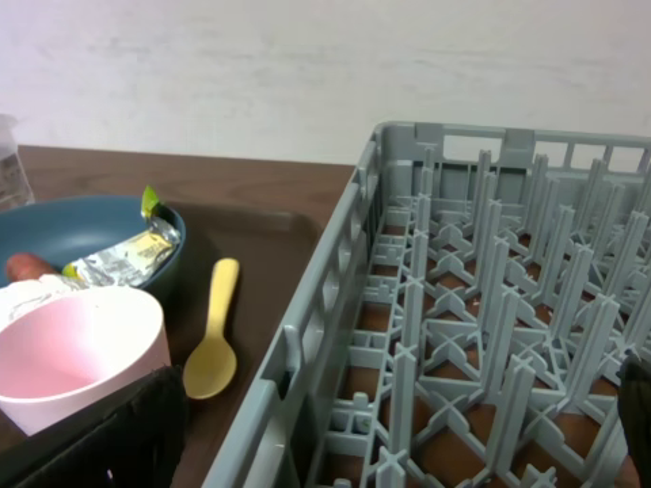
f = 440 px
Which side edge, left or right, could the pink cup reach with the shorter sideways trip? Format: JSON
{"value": "left"}
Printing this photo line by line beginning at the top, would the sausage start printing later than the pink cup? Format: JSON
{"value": "no"}
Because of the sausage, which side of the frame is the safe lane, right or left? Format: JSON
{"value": "right"}
